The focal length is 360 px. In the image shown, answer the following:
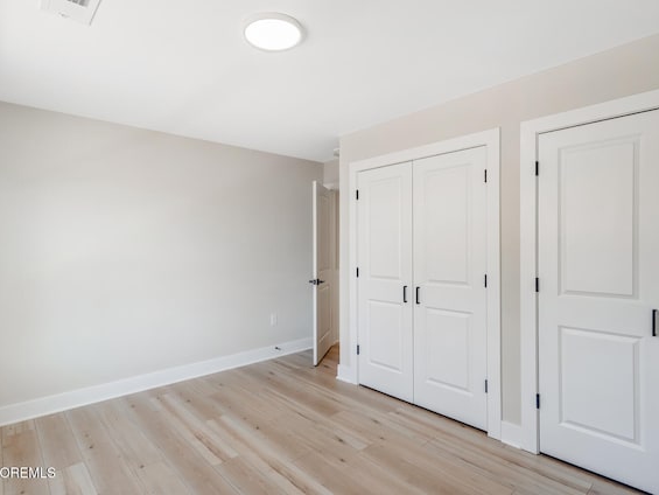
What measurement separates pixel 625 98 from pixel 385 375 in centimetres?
260

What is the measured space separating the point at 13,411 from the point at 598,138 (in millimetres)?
4451

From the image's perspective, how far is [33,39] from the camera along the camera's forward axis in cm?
192

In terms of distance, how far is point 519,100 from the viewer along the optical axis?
2495 mm

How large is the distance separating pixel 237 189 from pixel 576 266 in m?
3.22

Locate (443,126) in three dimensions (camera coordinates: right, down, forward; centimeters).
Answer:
(89, -95, 289)

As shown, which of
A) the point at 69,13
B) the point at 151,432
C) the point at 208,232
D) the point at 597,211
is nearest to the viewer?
the point at 69,13

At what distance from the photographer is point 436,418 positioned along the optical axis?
9.41 feet

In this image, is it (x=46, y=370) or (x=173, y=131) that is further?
(x=173, y=131)

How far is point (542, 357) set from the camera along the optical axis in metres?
2.39

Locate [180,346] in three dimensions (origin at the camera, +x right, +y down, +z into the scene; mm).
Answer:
(-1522, 1002, 3631)

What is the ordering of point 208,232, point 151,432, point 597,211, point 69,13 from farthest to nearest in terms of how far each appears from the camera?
point 208,232, point 151,432, point 597,211, point 69,13

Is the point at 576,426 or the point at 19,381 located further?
the point at 19,381

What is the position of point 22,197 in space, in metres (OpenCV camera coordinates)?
(-2.43, -0.39, 2.78)

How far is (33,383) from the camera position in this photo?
280cm

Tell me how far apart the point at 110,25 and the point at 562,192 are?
2.73 metres

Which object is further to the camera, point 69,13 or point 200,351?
point 200,351

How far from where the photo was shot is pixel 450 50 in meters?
2.14

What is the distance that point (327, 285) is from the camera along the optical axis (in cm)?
447

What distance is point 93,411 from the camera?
114 inches

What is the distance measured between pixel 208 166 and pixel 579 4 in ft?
10.7

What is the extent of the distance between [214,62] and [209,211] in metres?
1.91

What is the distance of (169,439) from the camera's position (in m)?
2.50
